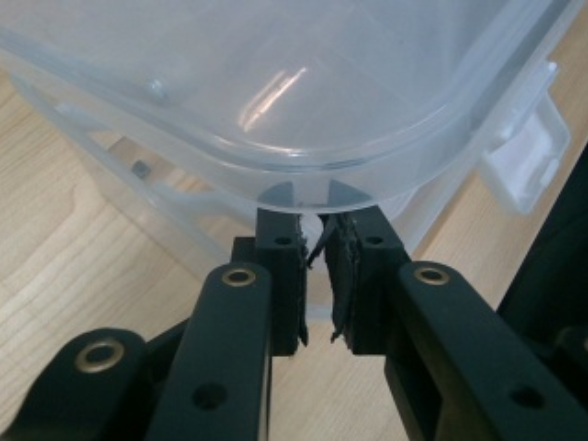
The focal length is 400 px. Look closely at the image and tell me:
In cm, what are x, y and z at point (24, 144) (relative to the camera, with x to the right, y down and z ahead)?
(-17.8, -5.0, 25.5)

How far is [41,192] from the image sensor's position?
0.245 m

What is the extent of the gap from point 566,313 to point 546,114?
146 millimetres

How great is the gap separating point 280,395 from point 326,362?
3.2 centimetres

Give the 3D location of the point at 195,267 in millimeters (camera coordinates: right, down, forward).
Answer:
(-60, 28, 239)

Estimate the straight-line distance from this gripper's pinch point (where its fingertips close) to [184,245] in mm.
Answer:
144

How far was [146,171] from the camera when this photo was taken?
25.9cm

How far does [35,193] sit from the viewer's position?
24.4 cm

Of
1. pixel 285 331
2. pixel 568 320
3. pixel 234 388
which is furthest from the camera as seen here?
pixel 568 320

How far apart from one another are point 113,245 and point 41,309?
0.052 m

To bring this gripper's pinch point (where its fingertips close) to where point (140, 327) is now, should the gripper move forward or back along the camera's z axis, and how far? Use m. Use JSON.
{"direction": "forward", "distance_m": 0.109}

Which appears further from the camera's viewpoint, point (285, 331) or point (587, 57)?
point (587, 57)

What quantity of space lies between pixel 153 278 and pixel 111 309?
0.029 m

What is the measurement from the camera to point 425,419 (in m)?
0.067

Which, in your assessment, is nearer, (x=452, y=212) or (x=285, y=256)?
(x=285, y=256)

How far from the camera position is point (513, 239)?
0.281 meters

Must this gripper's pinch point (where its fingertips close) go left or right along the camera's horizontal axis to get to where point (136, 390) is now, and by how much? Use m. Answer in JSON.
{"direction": "left", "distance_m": 0.028}

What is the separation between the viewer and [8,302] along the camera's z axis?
0.712 ft

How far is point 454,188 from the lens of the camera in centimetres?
28.8

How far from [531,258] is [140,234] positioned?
1.012 feet

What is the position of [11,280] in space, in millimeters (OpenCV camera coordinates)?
(-162, 34, 222)

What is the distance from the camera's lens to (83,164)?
255 millimetres

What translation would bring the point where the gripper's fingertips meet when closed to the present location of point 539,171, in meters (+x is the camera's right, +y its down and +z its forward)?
(0.129, -0.034, 0.109)

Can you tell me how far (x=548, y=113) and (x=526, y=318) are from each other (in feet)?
0.511

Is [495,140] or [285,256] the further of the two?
[495,140]

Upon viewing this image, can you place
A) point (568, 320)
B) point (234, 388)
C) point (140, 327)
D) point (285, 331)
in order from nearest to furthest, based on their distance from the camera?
1. point (234, 388)
2. point (285, 331)
3. point (140, 327)
4. point (568, 320)

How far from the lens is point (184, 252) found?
23.9 cm
